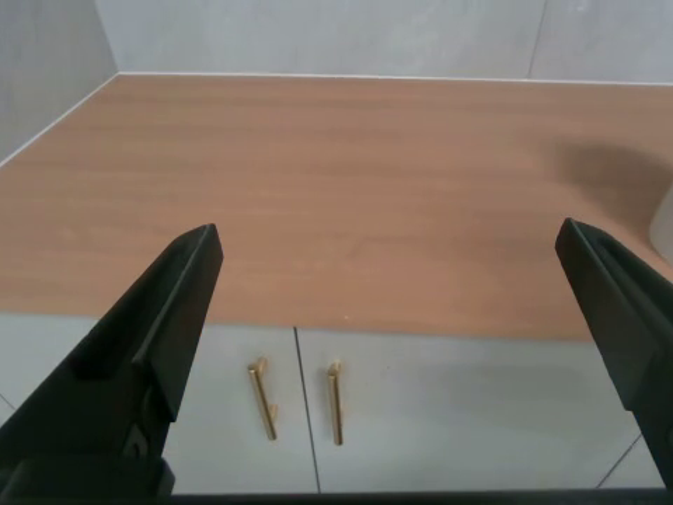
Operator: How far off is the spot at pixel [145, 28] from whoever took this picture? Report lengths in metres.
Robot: In camera coordinates, the spot at pixel [145, 28] has a depth of 0.865 m.
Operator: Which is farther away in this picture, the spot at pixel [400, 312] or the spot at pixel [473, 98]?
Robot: Ranking the spot at pixel [400, 312] and the spot at pixel [473, 98] by depth, the farther comes out as the spot at pixel [473, 98].
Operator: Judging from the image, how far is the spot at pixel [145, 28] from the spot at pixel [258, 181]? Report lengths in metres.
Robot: The spot at pixel [258, 181] lies at a distance from the spot at pixel [145, 28] of about 0.491 m.
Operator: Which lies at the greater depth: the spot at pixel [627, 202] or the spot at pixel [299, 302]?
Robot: From the camera's viewpoint, the farther of the spot at pixel [627, 202] and the spot at pixel [299, 302] is the spot at pixel [627, 202].
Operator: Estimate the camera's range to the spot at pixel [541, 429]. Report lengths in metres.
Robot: The spot at pixel [541, 429] is at a depth of 0.557 m.
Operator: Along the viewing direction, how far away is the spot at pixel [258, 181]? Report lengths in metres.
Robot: The camera sees the spot at pixel [258, 181] at a depth of 0.597 m.
